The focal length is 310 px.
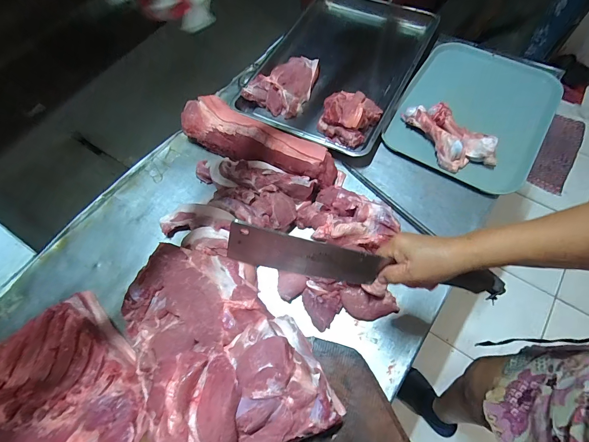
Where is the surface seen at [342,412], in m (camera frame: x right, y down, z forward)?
(0.069, 0.276, 0.445)

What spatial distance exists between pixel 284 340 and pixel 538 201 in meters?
1.531

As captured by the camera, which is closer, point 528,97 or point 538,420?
point 538,420

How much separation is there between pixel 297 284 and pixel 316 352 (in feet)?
0.480

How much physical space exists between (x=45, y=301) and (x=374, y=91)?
3.105 ft

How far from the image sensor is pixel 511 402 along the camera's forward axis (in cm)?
47.2

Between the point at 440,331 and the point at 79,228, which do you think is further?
the point at 440,331

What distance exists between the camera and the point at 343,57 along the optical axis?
955mm

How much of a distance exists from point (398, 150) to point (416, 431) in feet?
3.108

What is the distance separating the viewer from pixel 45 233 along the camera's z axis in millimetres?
1624

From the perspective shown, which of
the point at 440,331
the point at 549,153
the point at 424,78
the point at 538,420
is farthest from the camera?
the point at 549,153

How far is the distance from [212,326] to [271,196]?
0.287 meters

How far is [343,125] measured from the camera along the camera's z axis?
0.751 metres

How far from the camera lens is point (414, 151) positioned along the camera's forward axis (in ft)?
2.496

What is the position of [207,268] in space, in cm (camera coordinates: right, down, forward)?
(-16.6, 9.1, 58.7)

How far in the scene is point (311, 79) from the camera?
2.759 feet

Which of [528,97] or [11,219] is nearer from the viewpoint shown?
[528,97]

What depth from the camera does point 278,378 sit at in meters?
0.414

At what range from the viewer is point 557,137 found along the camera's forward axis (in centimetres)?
155.3

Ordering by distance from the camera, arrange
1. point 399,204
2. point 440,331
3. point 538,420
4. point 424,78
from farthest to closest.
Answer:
1. point 440,331
2. point 424,78
3. point 399,204
4. point 538,420

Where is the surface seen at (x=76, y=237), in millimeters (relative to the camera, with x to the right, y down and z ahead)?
(-495, 39, 704)

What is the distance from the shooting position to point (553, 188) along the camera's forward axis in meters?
1.443

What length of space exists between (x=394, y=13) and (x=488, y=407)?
3.450ft
